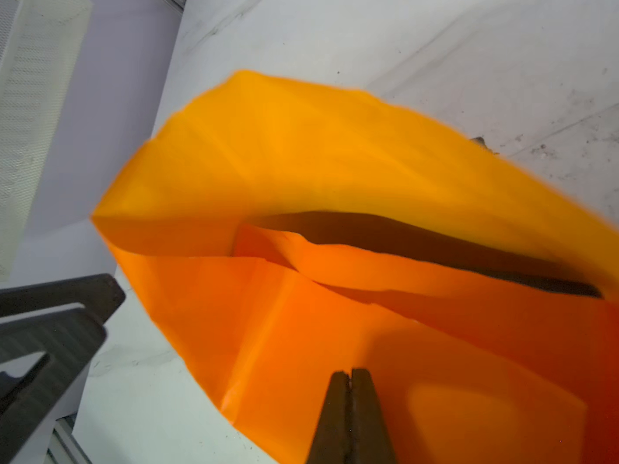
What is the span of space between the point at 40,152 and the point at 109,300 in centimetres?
34.3

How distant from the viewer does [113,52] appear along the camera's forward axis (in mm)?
519

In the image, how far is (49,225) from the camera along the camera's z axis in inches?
19.89

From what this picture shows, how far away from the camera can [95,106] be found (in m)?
0.516

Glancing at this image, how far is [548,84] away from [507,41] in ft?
0.162

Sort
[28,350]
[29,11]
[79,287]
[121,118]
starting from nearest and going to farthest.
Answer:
[28,350]
[79,287]
[29,11]
[121,118]

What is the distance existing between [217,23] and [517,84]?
0.452 metres

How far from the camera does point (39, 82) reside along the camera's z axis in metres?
0.362

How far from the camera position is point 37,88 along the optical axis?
363 mm

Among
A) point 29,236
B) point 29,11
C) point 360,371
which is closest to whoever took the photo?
point 360,371

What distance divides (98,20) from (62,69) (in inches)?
7.13

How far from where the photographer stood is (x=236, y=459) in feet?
1.024

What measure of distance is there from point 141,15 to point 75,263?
40.7 cm

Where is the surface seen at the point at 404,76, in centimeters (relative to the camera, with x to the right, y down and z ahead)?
(9.0, -13.7, 26.1)

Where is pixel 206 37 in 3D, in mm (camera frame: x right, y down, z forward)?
(-161, -292, 485)

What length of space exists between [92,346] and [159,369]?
0.334m

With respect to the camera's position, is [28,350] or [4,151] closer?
[28,350]

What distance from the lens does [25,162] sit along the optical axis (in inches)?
14.78

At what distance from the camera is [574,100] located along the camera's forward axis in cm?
17.9

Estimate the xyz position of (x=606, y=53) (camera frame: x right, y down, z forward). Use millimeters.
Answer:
(202, -114, 170)

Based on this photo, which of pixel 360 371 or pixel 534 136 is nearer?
pixel 360 371

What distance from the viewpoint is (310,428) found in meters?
0.122

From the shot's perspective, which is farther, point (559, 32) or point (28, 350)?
point (559, 32)
